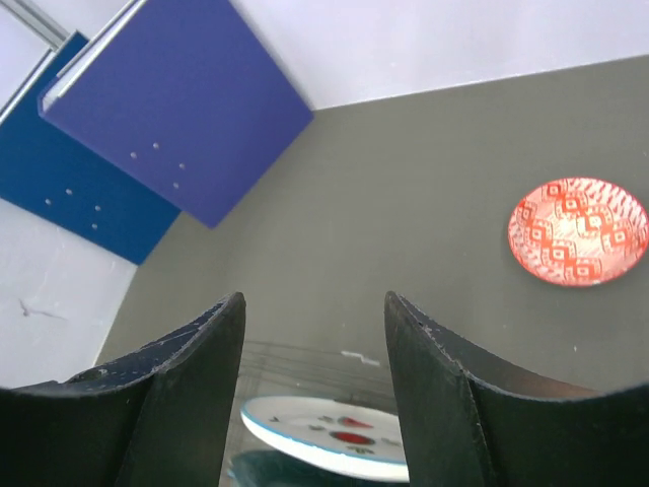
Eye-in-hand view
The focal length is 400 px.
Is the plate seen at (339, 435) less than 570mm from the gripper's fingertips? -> Yes.
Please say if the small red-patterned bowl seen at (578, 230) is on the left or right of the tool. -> Right.
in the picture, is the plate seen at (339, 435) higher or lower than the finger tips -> Lower.
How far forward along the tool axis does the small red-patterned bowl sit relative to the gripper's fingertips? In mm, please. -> 203mm.
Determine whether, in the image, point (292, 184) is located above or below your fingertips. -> Above.
